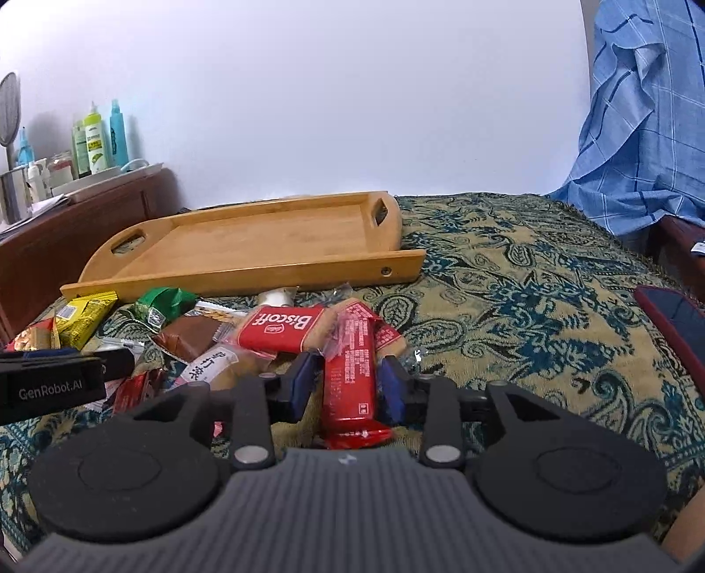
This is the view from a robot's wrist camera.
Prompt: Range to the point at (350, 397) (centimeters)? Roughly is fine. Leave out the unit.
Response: 13

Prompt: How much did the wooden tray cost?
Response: Can't tell from the photo.

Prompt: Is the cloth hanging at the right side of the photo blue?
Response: Yes, it's blue.

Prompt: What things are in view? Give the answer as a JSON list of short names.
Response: ["wooden tray", "snack packets", "patterned cloth", "black gripper", "bottles", "blue checked cloth", "dark flat device", "white wall"]

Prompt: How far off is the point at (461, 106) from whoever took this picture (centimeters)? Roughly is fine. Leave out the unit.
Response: 59

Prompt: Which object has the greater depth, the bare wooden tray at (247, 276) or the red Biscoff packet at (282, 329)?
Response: bare wooden tray

